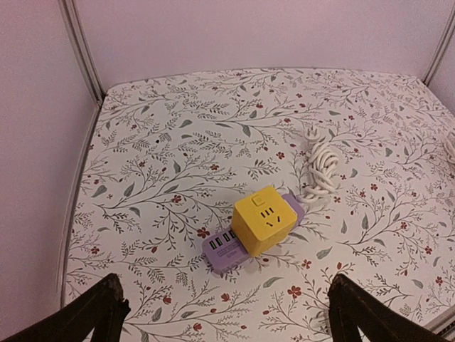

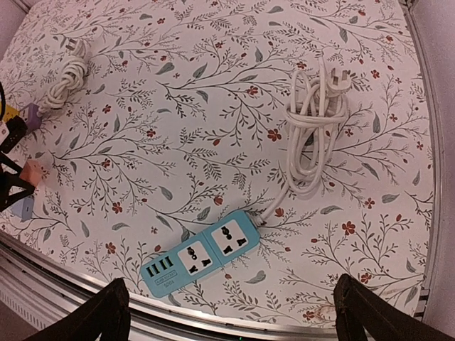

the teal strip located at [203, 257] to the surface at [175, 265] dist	3.7cm
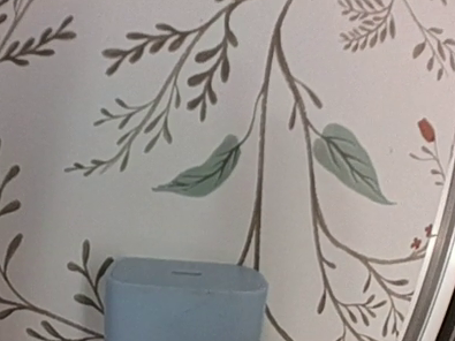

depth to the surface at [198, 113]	11.6cm
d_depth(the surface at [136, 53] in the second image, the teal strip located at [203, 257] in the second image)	11.0cm
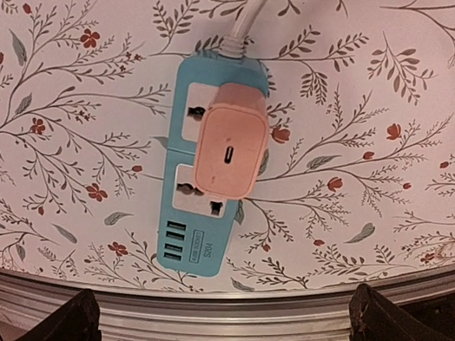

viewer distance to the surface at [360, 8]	14.7cm
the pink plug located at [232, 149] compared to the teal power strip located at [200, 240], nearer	The pink plug
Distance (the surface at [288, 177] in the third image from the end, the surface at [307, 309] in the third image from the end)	18.0cm
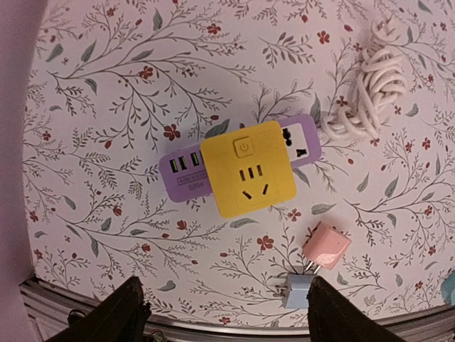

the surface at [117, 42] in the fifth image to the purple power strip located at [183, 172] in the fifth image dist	17.9cm
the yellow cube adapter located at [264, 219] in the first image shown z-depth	27.8cm
